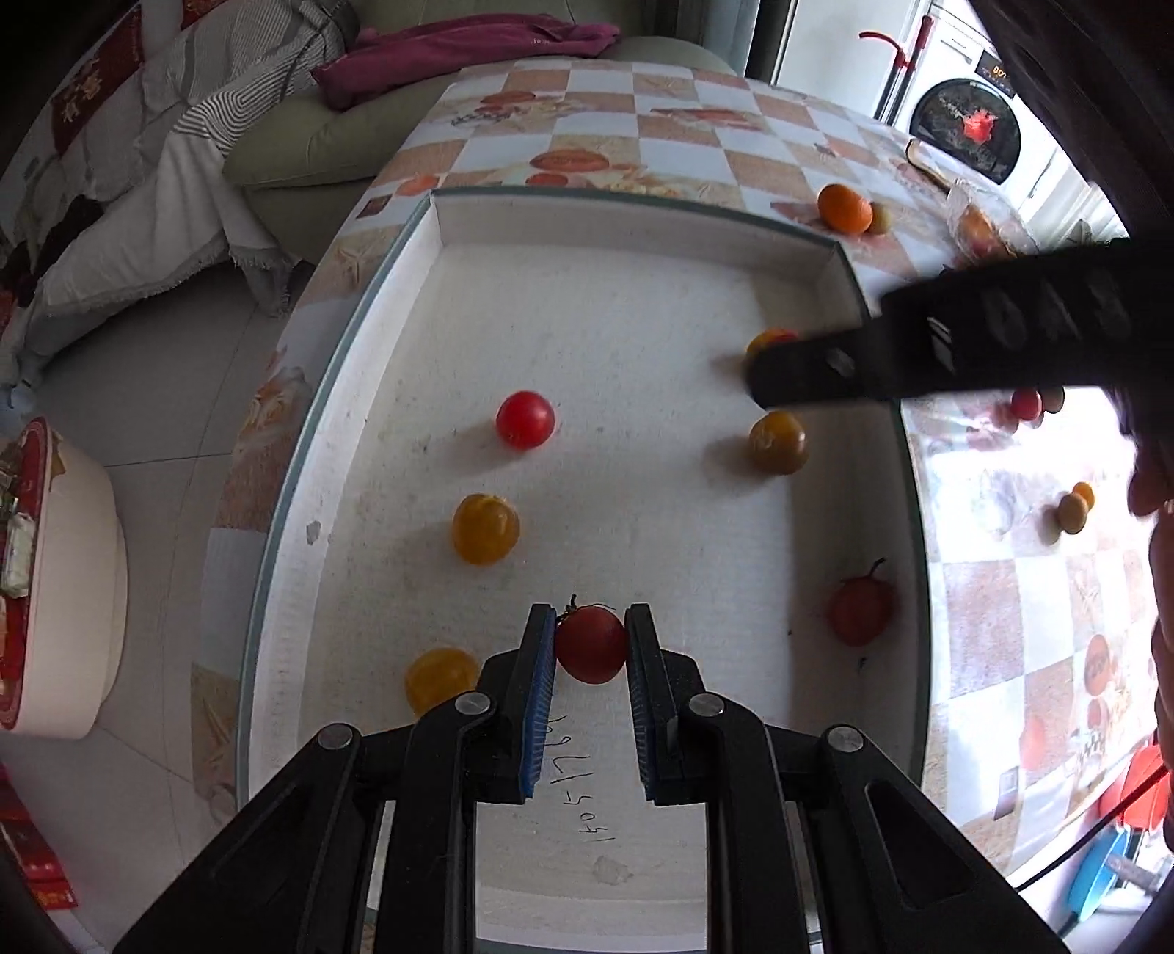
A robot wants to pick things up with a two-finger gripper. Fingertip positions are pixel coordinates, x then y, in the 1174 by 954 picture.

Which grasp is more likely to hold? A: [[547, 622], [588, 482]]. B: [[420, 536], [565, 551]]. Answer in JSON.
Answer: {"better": "B", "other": "misses"}

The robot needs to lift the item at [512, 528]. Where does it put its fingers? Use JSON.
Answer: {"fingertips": [[435, 575], [546, 503]]}

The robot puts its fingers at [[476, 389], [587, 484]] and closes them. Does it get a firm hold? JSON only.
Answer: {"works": true}

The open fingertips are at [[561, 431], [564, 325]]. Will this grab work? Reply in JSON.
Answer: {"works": false, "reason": "finger_hits_object"}

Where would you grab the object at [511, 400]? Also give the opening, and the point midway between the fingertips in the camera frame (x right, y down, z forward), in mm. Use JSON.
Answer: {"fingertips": [[469, 444], [584, 420]], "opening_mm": 42, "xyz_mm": [-23, -24, 159]}

